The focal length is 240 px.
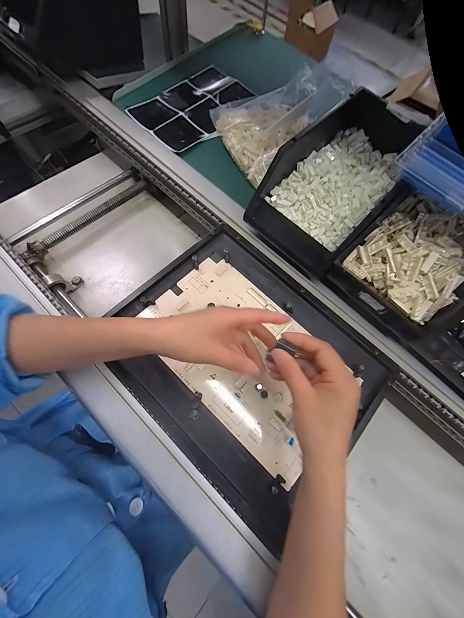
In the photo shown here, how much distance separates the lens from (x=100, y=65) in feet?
1.69

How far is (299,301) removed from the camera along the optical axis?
0.37 m

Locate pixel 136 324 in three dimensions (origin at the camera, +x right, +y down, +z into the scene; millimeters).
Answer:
(-94, 15, 236)

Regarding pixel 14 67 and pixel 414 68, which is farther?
pixel 414 68

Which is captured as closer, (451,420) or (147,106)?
(451,420)

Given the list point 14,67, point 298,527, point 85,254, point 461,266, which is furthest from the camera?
point 14,67

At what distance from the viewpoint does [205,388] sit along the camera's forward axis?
1.037 feet

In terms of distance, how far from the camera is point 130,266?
48.7 cm

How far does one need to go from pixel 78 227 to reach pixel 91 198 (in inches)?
2.97

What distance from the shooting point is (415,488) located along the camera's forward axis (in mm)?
391

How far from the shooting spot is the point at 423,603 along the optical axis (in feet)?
1.10

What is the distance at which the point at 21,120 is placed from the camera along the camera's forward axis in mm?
666

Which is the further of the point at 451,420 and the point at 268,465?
the point at 451,420

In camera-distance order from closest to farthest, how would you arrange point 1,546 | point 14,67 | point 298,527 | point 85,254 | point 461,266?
point 1,546 → point 298,527 → point 461,266 → point 85,254 → point 14,67

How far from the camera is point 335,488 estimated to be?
205 millimetres

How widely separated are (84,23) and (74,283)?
48.6 centimetres

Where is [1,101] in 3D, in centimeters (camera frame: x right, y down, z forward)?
(-59.8, -54.0, 62.4)

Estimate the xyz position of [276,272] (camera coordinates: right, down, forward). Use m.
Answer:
(0.072, -0.058, 0.385)

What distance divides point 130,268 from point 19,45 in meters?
0.47

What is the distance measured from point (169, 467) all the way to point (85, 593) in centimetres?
10.3

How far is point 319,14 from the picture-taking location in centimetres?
137.5

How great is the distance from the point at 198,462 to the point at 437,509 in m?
0.39

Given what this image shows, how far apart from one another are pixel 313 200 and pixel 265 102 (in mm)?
249
